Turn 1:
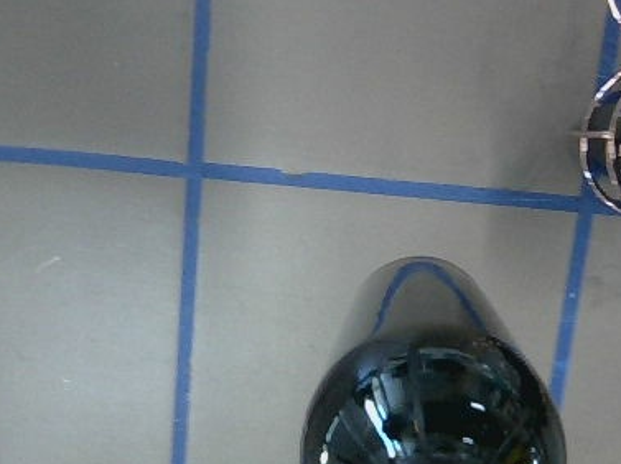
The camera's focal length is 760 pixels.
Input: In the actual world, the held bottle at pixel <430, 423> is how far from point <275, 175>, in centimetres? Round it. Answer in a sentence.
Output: That's roughly 32 centimeters.
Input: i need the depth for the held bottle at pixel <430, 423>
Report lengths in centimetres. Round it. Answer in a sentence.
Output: It's roughly 18 centimeters from the lens.
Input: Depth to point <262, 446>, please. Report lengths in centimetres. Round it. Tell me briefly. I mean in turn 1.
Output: Looks like 51 centimeters.
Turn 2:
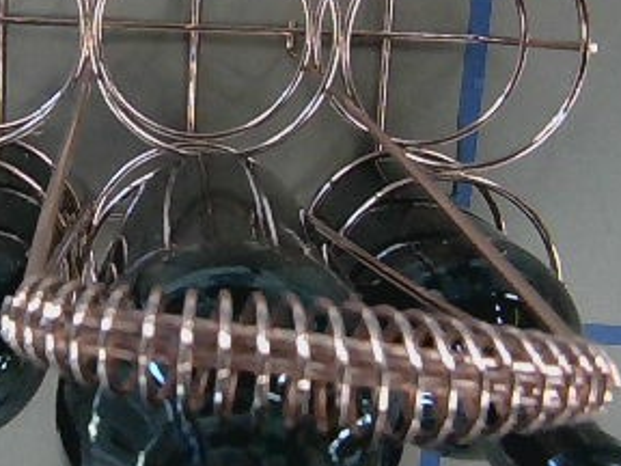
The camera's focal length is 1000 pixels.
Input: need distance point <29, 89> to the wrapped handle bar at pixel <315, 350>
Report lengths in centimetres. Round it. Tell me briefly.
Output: 32 centimeters or so.
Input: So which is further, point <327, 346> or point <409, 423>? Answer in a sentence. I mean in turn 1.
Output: That would be point <327, 346>.
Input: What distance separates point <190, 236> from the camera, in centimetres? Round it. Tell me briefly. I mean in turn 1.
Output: Roughly 50 centimeters from the viewpoint.
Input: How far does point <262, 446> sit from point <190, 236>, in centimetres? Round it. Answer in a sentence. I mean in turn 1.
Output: I'd say 15 centimeters.
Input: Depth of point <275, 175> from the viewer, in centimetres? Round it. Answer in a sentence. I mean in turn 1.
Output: It's roughly 48 centimeters from the lens.
